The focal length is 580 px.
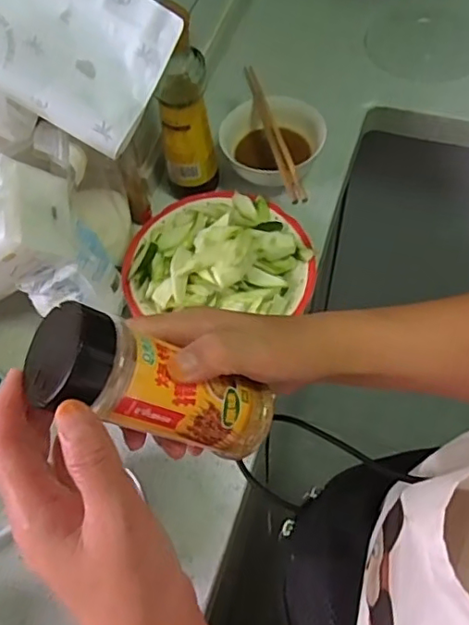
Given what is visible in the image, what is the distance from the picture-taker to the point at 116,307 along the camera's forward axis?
0.621 m

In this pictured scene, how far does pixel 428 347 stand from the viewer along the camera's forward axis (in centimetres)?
35.9

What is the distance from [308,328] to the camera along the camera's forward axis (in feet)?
1.146

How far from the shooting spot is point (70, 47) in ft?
1.718

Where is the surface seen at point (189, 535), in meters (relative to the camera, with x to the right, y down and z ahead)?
(-0.043, 0.208, 0.546)

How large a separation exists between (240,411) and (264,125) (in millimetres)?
490

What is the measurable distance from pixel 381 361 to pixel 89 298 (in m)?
0.316

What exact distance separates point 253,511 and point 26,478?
13.96 inches

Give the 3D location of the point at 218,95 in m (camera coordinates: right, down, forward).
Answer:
(-0.024, -0.315, 0.841)

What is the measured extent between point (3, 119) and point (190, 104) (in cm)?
19.2

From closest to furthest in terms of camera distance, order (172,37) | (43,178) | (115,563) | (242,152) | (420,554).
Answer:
(115,563) → (420,554) → (172,37) → (43,178) → (242,152)

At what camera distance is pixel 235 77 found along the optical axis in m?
0.844

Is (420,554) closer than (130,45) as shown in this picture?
Yes

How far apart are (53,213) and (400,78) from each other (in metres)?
0.559

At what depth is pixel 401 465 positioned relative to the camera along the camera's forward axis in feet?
1.557

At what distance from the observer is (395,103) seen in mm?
836

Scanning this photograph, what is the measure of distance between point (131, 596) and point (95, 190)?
0.530 m

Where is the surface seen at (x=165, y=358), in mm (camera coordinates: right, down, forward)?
(-35, 23, 295)

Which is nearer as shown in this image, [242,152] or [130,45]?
[130,45]

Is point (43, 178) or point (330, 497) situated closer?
point (330, 497)

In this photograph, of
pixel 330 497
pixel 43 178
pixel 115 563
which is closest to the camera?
pixel 115 563

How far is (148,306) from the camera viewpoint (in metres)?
0.623

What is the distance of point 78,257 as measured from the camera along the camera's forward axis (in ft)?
1.817
